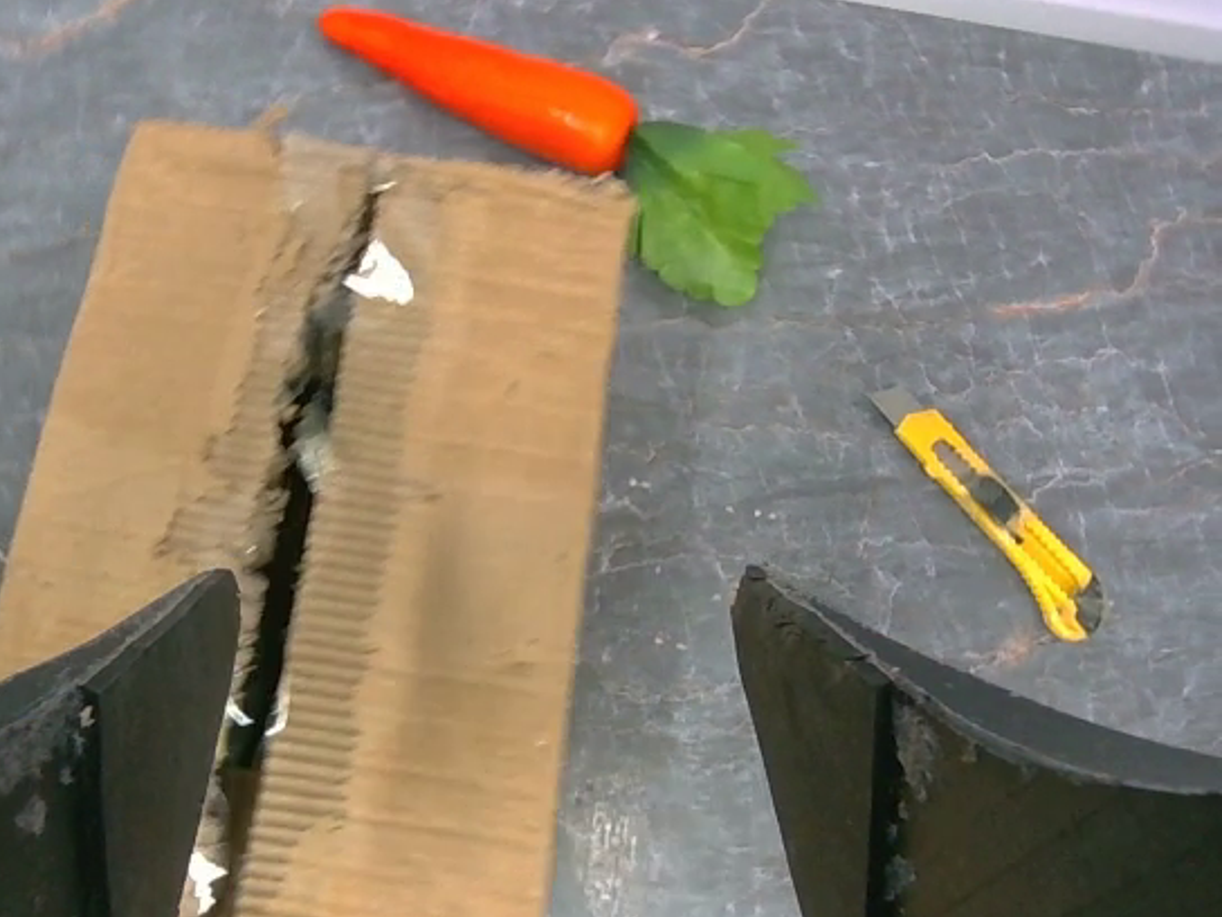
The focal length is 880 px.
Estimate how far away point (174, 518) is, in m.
0.233
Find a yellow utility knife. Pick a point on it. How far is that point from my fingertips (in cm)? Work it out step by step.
Where the fingertips would meet: at (486, 594), depth ~ 14.9 cm
Yellow utility knife: at (1065, 587), depth ~ 40.8 cm
Ahead = object depth - fingertip depth = 40.8 - 14.9 = 25.9 cm
Right of the fingertips ~ 26.8 cm
Down from the fingertips ~ 2.9 cm
Distance = sqrt(ahead**2 + right**2 + down**2) = sqrt(25.9**2 + 26.8**2 + 2.9**2) = 37.4 cm
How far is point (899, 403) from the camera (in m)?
0.423
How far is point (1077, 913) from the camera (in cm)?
6.4
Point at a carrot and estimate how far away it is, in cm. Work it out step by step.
Location: (560, 113)
Edge pixels: (460, 116), (488, 43)
Span in pixels = sqrt((488 - 460)**2 + (116 - 43)**2) = 78 px
Physical span ~ 3.7 cm
Depth = focal length * physical span / span in pixels = 880 * 3.7 / 78 = 41.7 cm
